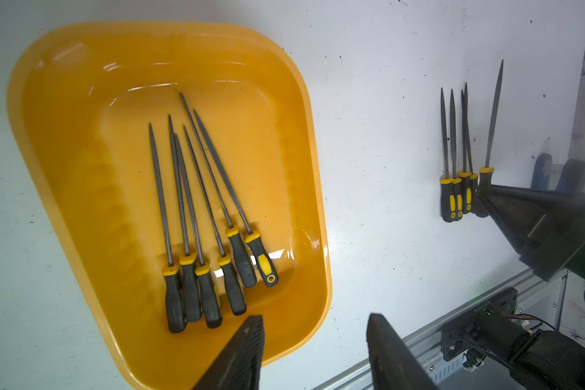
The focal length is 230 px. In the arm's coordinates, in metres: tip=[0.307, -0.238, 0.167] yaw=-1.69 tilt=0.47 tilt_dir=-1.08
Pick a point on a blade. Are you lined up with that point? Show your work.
Blade: at (498, 85)
Spot straight below the gripper: (259, 219)
Gap right in the image ≈ 0.363 m
Gap up in the image ≈ 0.155 m
Image right, in the arm's axes = (cos(yaw), sin(yaw)) = (cos(-1.69), sin(-1.69)) = (-0.119, -0.993)
Image up, in the arm's axes = (-sin(yaw), cos(yaw)) = (0.993, -0.119)
Move = gap right × image right + gap up × image up = 0.363 × (-0.119, -0.993) + 0.155 × (0.993, -0.119) = (0.111, -0.379) m
New position = tip + move = (0.307, -0.238) + (0.111, -0.379) = (0.418, -0.617) m
Distance to move = √(0.111² + (-0.379)²) = 0.395 m
Lined up (within 0.02 m)? 0.395 ≥ 0.02, so no
